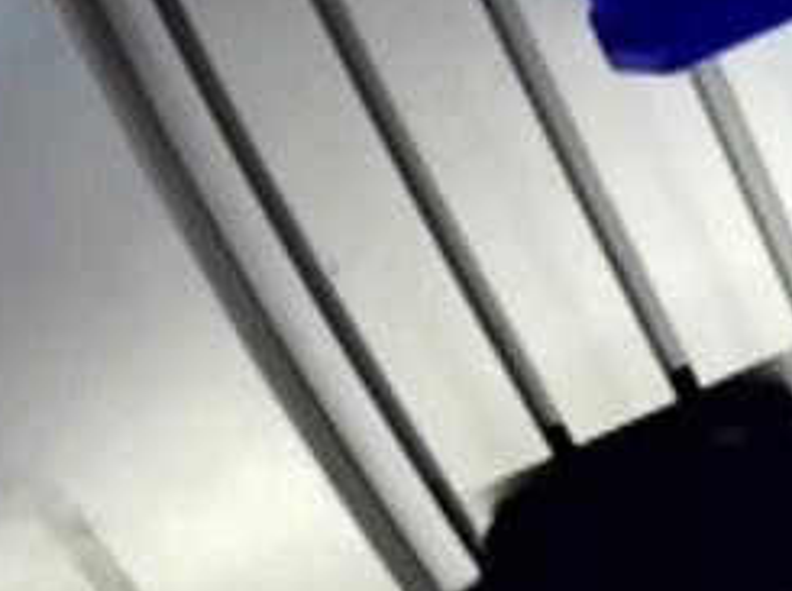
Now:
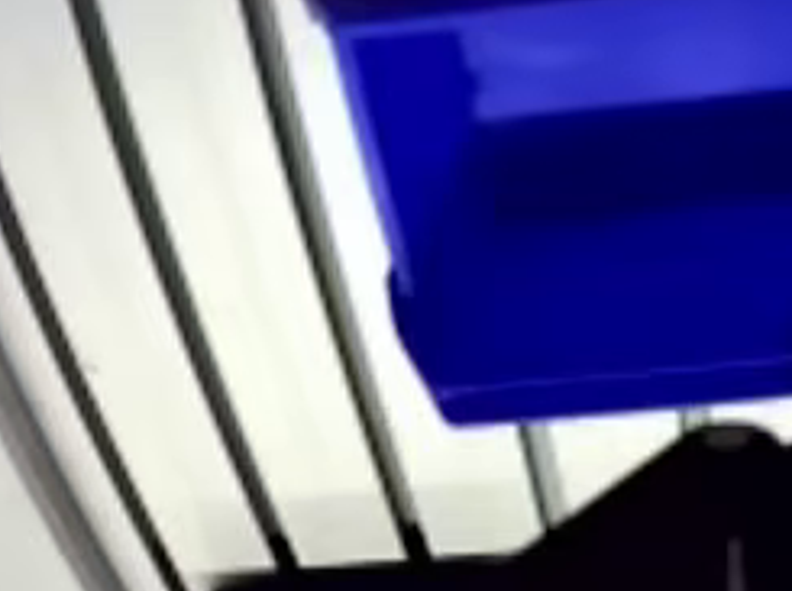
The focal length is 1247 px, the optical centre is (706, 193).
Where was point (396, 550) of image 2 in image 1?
[666, 394]
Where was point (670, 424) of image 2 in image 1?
out of view
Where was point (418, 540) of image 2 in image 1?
[687, 378]
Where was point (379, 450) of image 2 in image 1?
[627, 280]
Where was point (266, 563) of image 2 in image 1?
[543, 454]
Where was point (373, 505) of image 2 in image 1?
[634, 347]
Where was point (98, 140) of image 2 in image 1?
[307, 21]
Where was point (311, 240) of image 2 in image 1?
[517, 64]
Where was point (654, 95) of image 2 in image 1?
out of view
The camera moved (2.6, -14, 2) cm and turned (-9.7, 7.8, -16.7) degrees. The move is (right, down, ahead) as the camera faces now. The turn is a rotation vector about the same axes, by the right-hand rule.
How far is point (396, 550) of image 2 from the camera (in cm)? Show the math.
Match in image 1: (666, 394)
Lens distortion: too large to triangulate
Estimated depth ≈ 40.6 cm
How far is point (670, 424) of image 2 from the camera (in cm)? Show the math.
Match in image 1: out of view, so can't triangulate
Estimated depth ≈ 37.9 cm
